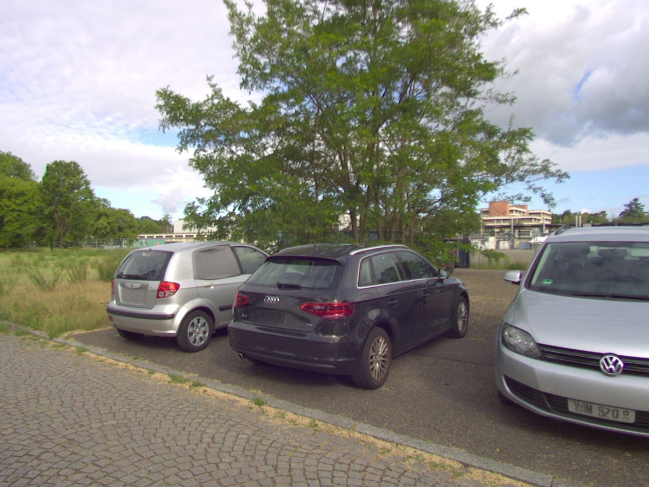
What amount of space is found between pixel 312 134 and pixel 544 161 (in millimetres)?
8058

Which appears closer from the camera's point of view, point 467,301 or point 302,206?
point 467,301

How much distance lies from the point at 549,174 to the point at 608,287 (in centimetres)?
1081

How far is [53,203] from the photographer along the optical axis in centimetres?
5350

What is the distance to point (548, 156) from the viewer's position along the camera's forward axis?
15252 millimetres

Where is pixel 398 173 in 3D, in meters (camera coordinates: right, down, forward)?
(1.69, -1.58, 11.00)

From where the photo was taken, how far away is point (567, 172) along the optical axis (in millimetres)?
14354

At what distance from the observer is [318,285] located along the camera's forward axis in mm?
4658

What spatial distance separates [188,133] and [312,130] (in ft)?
10.0

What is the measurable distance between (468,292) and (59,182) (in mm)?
56473

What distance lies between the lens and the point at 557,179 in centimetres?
1499

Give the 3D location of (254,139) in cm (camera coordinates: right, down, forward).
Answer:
(-174, -249, 1130)

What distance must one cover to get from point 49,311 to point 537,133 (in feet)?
36.9

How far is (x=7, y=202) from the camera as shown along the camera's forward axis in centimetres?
5825

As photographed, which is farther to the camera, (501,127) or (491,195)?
(501,127)

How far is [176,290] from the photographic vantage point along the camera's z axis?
6.02 meters

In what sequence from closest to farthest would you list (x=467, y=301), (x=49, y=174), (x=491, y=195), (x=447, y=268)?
1. (x=447, y=268)
2. (x=467, y=301)
3. (x=491, y=195)
4. (x=49, y=174)

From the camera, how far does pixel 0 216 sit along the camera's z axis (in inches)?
2298

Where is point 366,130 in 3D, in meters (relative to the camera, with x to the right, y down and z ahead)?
(0.82, -2.19, 9.35)

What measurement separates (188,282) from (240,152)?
6384mm

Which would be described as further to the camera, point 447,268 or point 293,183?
point 293,183

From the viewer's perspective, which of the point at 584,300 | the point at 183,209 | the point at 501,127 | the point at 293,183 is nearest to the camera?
the point at 584,300

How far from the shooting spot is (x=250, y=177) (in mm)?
9970
